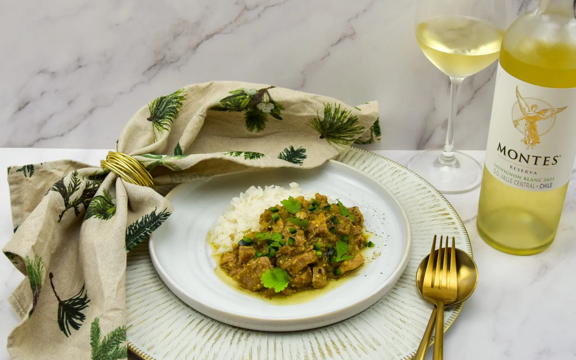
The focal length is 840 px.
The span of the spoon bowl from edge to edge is 4.4 cm.
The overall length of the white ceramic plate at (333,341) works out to 26.4 cm.
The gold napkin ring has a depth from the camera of 70.5 cm.
